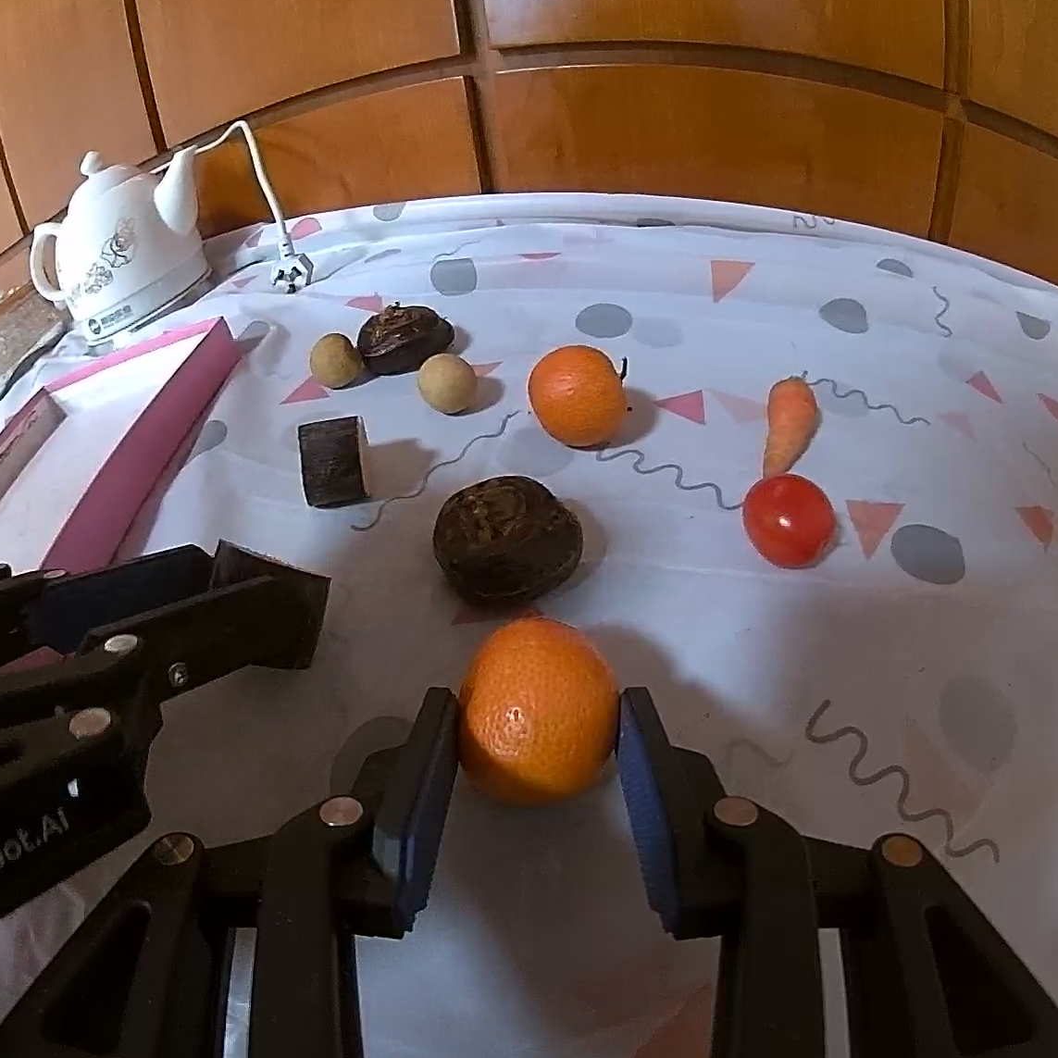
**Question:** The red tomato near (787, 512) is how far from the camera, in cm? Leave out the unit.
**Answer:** 15.9

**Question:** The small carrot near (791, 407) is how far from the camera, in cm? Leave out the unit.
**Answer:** 20.6

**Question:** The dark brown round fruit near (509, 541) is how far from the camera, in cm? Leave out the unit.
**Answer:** 15.5

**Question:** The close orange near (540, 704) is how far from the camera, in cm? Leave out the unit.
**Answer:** 10.6

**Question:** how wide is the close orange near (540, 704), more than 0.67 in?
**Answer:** Yep.

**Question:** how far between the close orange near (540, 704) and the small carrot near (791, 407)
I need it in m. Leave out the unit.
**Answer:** 0.166

